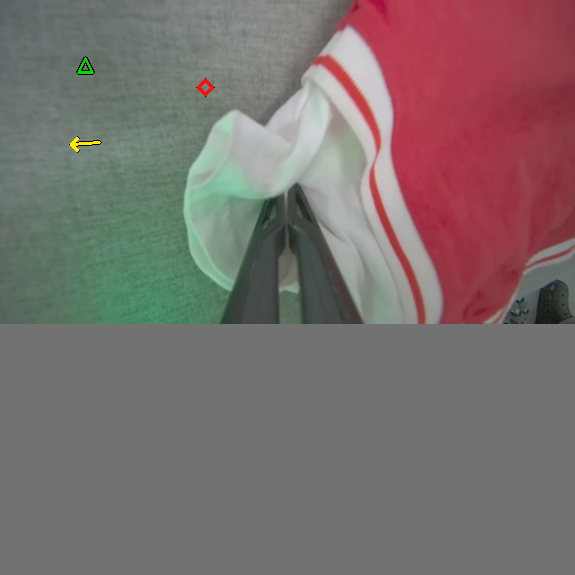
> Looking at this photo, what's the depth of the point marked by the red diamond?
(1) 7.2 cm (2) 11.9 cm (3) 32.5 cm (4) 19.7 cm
1
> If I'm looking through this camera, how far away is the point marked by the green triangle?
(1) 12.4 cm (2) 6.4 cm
2
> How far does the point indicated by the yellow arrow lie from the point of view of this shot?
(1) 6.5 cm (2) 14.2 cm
1
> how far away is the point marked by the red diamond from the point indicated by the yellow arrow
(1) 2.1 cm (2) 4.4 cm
2
